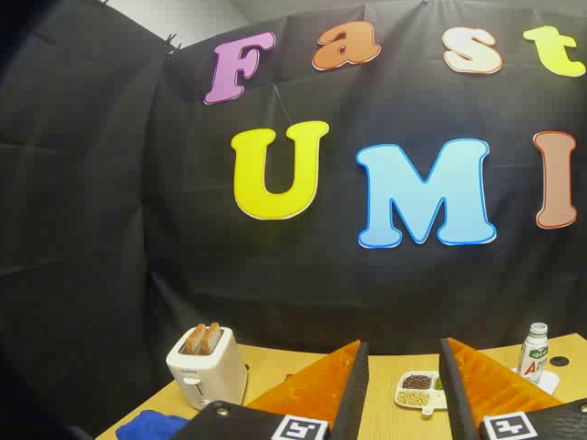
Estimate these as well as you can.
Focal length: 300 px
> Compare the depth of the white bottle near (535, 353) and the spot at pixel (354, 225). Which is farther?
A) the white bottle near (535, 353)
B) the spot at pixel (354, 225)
B
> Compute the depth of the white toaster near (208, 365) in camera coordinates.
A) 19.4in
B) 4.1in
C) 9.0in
A
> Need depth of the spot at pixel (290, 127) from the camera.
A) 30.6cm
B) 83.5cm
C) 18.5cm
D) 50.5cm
B
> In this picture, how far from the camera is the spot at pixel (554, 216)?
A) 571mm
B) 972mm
A
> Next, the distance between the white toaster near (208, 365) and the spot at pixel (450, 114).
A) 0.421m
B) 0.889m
B
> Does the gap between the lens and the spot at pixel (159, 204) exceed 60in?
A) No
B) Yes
A
